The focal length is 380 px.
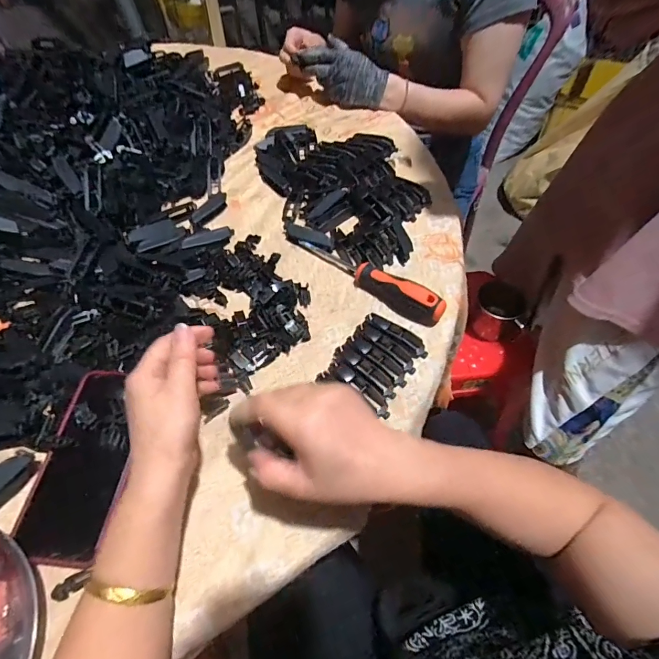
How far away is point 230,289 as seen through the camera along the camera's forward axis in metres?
0.466

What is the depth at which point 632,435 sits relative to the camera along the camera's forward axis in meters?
1.085

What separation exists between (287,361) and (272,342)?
0.026 metres

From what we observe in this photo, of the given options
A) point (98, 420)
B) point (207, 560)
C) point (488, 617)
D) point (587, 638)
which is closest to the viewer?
point (587, 638)

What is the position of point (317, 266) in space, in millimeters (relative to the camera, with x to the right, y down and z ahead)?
(-16, -80, 483)

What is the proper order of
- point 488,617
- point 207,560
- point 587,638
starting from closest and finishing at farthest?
point 587,638 < point 207,560 < point 488,617

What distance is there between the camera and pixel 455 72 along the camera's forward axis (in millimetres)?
667

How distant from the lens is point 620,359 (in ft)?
1.733

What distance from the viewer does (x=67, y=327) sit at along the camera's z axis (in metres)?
0.413

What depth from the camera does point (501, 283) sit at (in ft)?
2.709

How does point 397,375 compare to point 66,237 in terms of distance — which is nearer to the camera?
point 397,375

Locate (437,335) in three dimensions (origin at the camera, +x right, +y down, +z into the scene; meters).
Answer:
(0.121, 0.006, 0.426)

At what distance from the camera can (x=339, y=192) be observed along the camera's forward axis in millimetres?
528

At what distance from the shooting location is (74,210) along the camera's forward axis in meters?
0.483

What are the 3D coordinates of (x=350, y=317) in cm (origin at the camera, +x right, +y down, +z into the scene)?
(2.5, -1.4, 44.3)

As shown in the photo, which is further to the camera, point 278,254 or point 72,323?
point 278,254

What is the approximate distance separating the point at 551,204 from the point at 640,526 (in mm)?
496

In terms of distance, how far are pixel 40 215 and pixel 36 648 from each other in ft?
1.483

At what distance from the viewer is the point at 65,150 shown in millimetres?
489

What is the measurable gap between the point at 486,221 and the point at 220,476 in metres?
1.538

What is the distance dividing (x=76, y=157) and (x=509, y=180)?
56.72 inches

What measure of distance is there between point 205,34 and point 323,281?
1887 millimetres

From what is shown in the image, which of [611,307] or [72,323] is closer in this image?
[72,323]
